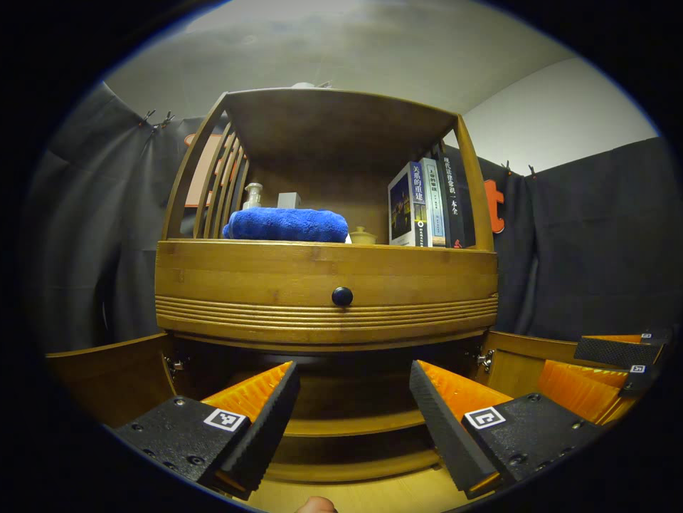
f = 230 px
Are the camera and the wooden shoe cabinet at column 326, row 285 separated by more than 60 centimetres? nope
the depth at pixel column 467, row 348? The distance from the camera to pixel column 467, row 348 is 35.1 centimetres.
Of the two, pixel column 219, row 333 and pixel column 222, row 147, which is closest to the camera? Of pixel column 219, row 333 and pixel column 222, row 147, the lower depth value goes to pixel column 219, row 333.
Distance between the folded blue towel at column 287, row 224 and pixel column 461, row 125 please Straight-line distance, the folded blue towel at column 287, row 224 to pixel column 461, row 125: 46.4 centimetres.
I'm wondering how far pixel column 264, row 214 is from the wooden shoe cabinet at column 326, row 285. The Euclidean distance from the wooden shoe cabinet at column 326, row 285 to pixel column 264, row 214 measures 14.7 centimetres.
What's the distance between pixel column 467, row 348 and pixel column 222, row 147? Going straight from pixel column 467, row 348 to pixel column 222, row 147 covers 72.6 centimetres.
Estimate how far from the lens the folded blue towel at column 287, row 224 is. The estimated depth of the folded blue towel at column 287, row 224 from the camera is 30.9 centimetres.
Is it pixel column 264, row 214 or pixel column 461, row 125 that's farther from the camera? Out of pixel column 264, row 214 and pixel column 461, row 125, the one further from the camera is pixel column 461, row 125.
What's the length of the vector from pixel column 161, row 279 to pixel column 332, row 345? The actual distance between pixel column 161, row 279 and pixel column 332, row 345 is close to 26.3 centimetres.
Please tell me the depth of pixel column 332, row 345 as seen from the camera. Along the camera's viewing axis, pixel column 332, row 345 is 27.4 centimetres out.
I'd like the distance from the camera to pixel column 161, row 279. The estimated depth of pixel column 161, row 279 from the camera is 24.8 centimetres.
